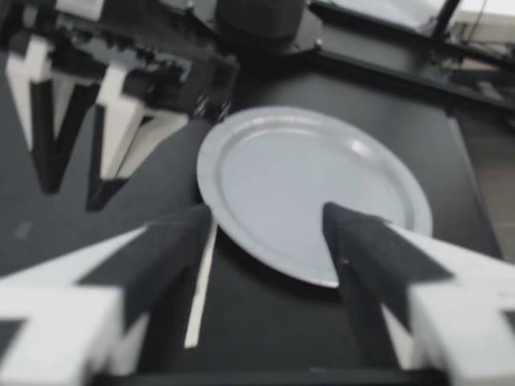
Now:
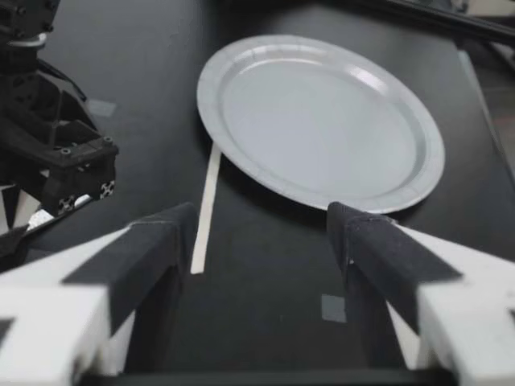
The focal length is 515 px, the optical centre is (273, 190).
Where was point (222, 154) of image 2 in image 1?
[218, 227]
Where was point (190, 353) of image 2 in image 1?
out of view
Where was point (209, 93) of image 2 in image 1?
[208, 165]
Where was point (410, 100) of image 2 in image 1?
[400, 170]
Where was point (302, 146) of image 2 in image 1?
[295, 217]
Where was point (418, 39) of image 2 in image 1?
[410, 107]
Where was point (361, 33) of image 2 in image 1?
[355, 101]
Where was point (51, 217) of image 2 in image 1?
hidden
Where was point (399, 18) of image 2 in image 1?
[392, 86]
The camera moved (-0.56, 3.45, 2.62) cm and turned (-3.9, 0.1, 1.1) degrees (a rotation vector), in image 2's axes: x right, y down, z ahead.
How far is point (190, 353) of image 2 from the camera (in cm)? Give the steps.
In image 1: out of view, so can't triangulate
Depth ≈ 34.1 cm
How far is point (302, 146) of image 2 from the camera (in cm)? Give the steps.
In image 1: (295, 217)
Lens distortion: small
Corrected for the turn = (295, 217) rotated by (3.9, -0.1, -1.1) degrees = (294, 182)
Shift in y = 182 − 146 = 36 px
Pixels from centre = 182 − 190 = -8 px
Depth = (focal length × move down − pixels from centre × move ahead) / shift = (515 × 3.45 − (-8) × 2.62) / 36 = (1776.75 − (-20.96)) / 36 = 1797.71 / 36 = 49.9 cm
